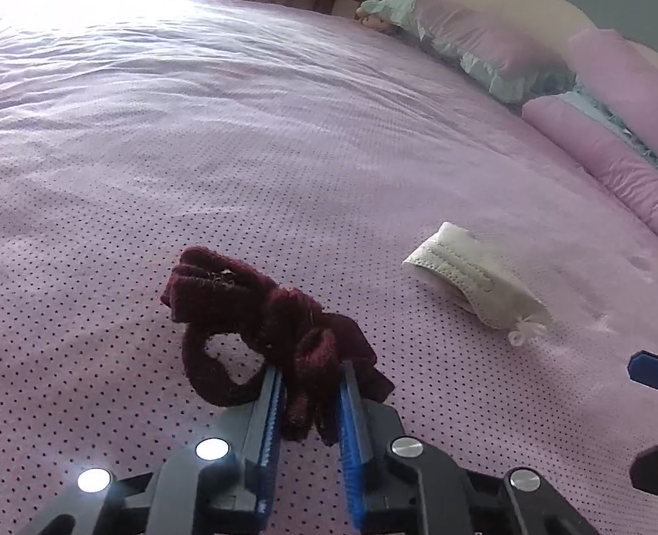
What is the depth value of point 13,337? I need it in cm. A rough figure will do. approximately 12 centimetres
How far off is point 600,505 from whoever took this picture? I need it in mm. approximately 147 millimetres
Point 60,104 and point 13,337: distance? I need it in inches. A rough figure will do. approximately 10 inches
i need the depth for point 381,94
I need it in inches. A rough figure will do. approximately 21 inches
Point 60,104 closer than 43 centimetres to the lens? yes
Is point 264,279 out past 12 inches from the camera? no
